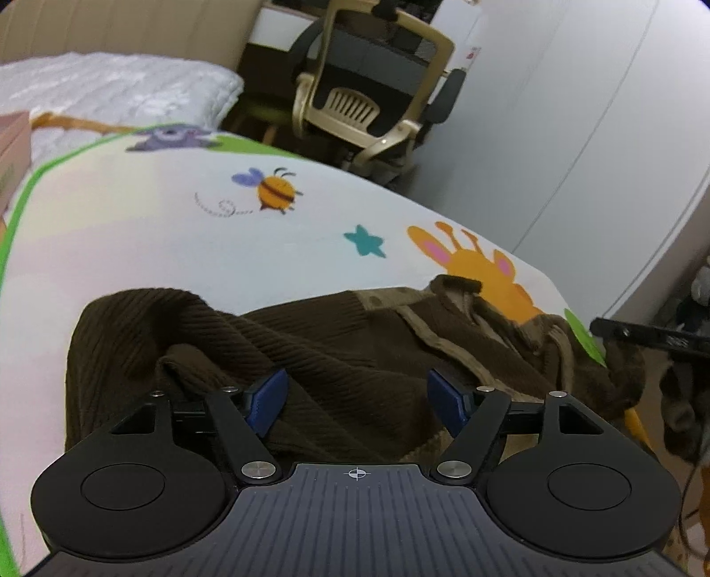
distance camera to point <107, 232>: 19 cm
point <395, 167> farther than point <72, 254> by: 102 cm
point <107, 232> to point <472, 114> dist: 141 cm
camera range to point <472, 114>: 120 cm
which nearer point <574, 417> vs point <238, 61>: point <574, 417>
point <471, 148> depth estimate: 121 cm
